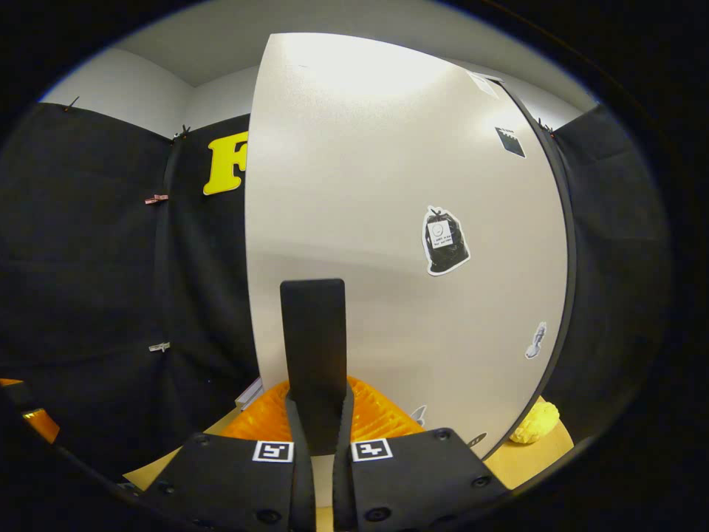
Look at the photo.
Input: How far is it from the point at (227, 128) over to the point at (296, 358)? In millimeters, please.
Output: 987mm.
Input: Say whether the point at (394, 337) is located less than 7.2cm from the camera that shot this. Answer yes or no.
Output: No.
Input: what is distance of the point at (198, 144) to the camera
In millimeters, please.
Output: 656mm.
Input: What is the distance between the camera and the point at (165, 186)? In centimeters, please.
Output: 62.9cm.
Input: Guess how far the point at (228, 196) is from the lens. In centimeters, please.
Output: 68.8cm.
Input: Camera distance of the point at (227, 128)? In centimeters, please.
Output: 67.2cm.
